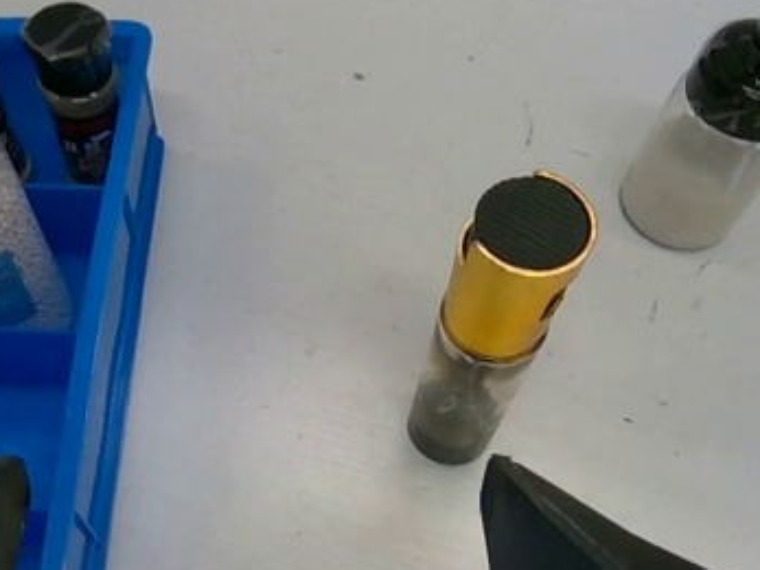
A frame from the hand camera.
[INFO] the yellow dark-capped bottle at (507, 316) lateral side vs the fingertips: right
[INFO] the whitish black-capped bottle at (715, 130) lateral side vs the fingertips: right
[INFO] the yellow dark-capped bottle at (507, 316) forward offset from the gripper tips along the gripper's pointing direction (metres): 0.125
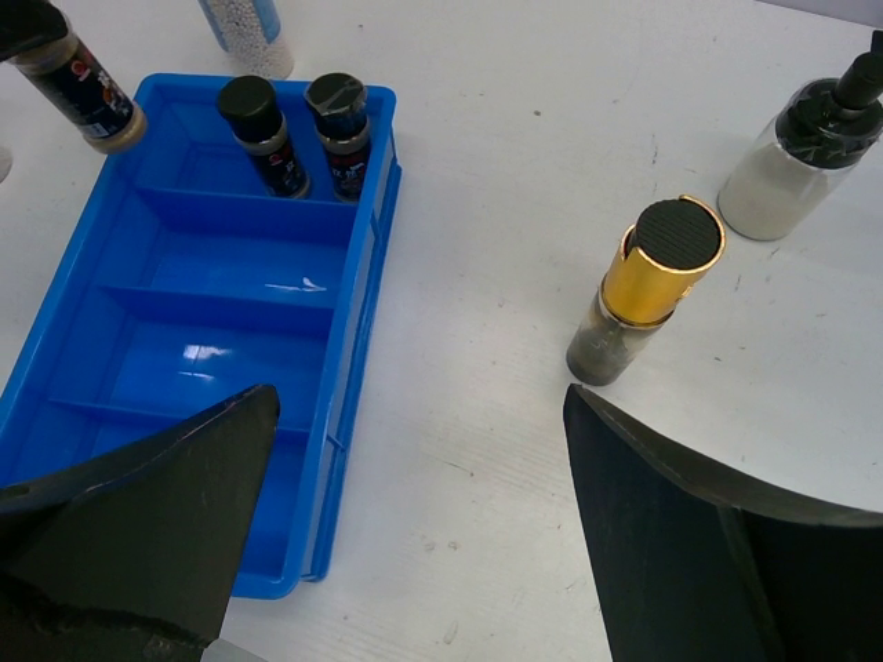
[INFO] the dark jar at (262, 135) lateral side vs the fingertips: left
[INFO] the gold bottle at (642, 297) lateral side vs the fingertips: right
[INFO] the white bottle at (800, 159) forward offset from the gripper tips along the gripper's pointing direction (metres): 0.242
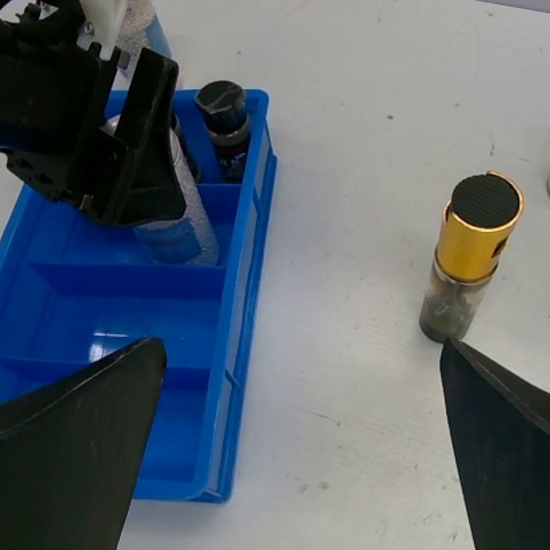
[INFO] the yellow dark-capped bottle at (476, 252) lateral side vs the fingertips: right
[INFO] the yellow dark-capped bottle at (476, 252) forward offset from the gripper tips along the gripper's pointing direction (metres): 0.133
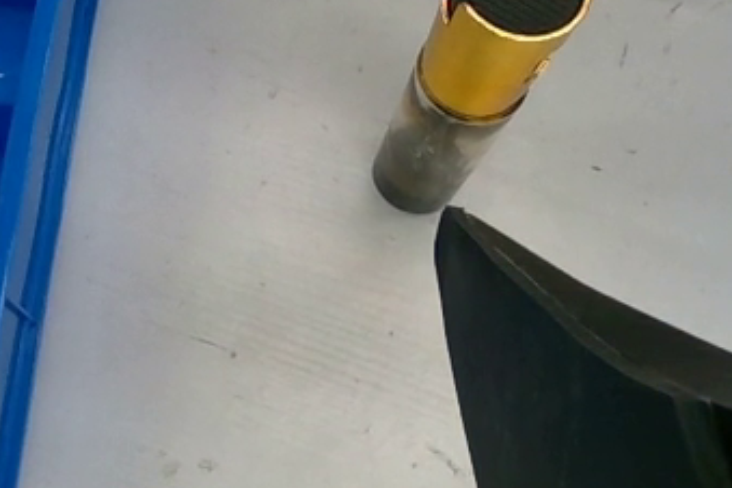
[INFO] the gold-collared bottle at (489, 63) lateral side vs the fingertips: right
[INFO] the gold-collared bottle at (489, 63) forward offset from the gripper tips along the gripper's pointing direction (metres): 0.109
